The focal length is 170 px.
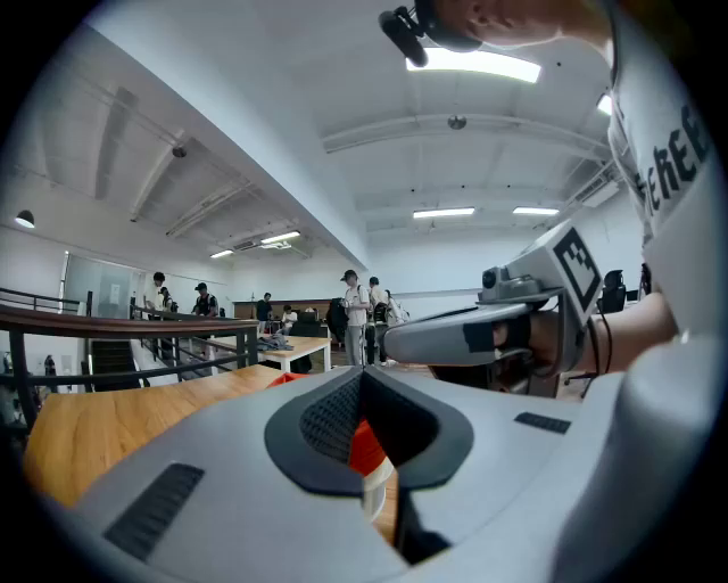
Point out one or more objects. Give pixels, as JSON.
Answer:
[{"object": "container", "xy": [362, 448]}]

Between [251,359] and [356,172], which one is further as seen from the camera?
[356,172]

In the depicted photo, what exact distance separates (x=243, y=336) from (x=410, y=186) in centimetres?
356.0

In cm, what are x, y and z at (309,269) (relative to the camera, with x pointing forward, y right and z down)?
(481.8, -147.1, -45.6)

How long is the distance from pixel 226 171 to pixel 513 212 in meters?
6.409

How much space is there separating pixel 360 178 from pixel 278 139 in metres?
1.928

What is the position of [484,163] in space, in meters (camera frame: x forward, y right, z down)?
(2.271, 2.193, -2.169)

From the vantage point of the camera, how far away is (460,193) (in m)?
3.121

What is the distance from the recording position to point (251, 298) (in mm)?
4957

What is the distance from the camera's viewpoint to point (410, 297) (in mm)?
4270

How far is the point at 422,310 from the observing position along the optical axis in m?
4.159

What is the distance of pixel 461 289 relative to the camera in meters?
4.074

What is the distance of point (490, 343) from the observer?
88 mm

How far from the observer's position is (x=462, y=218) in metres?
3.898

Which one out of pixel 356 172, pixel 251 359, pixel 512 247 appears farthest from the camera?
pixel 512 247

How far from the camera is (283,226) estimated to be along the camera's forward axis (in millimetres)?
4039

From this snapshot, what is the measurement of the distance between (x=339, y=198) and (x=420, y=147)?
1.525 metres

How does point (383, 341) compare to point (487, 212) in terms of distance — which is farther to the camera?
point (487, 212)
